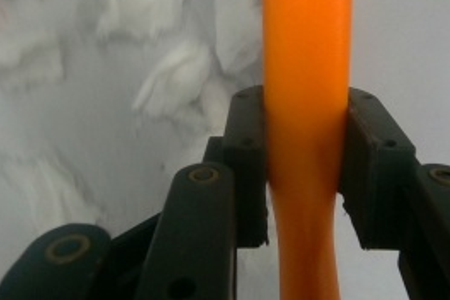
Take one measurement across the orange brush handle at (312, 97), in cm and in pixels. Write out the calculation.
Physical span ≈ 2.0 cm
Edge pixels: (265, 97), (346, 97)
Span in the image = 346 − 265 = 81 px
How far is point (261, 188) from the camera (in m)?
0.079
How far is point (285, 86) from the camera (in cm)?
8.9
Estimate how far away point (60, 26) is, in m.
0.183
